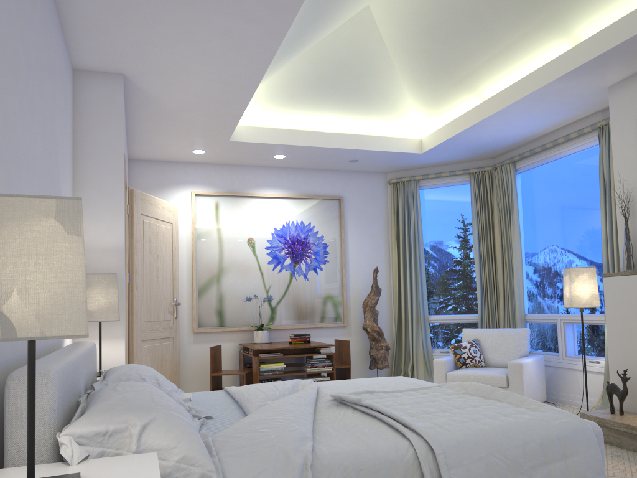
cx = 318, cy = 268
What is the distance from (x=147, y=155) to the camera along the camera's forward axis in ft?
17.8

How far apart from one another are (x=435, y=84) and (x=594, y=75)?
147 centimetres

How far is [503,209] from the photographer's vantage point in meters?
5.73

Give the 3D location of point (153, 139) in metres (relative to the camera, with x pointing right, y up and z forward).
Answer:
(-1.49, 1.16, 4.95)

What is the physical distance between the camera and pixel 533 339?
5427 millimetres

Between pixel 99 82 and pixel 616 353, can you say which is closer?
pixel 99 82

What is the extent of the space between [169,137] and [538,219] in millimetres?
3602

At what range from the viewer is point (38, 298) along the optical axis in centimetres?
103

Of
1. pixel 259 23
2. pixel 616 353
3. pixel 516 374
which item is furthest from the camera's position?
pixel 516 374

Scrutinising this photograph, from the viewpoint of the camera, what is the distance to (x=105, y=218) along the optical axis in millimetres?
3474

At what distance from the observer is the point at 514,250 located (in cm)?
557

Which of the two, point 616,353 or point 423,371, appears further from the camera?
point 423,371

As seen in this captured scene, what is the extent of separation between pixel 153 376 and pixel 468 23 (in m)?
3.42

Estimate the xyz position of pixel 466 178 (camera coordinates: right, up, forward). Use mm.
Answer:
(1626, 993, 6063)

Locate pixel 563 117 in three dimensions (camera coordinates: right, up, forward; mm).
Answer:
(2095, 1285, 4702)

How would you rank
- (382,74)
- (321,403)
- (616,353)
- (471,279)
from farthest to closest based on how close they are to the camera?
(471,279)
(382,74)
(616,353)
(321,403)

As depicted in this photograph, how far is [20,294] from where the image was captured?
39.9 inches

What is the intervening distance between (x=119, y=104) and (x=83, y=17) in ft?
2.38

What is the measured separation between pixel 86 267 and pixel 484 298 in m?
4.06

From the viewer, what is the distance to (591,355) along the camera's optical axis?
4.73m

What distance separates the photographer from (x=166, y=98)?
13.1ft

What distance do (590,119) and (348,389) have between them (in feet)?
11.3

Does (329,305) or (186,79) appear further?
(329,305)
